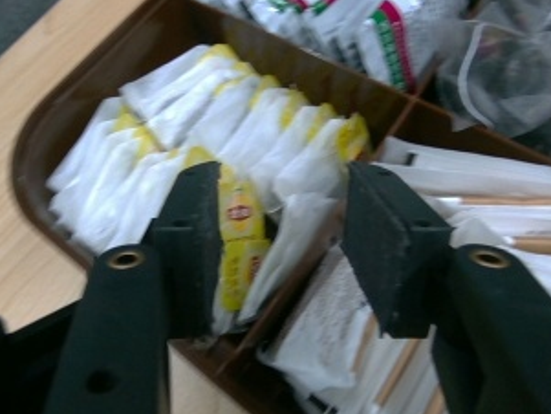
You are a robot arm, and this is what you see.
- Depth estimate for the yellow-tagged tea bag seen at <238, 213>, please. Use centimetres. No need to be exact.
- It's 17 centimetres away.
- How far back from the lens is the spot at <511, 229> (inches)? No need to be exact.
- Depth: 5 inches.
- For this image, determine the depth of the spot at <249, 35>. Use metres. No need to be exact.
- Approximately 0.19 metres.
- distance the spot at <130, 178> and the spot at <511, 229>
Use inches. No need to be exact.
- approx 6 inches
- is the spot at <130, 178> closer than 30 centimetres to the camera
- Yes
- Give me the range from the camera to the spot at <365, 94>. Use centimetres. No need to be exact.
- Approximately 17 centimetres.
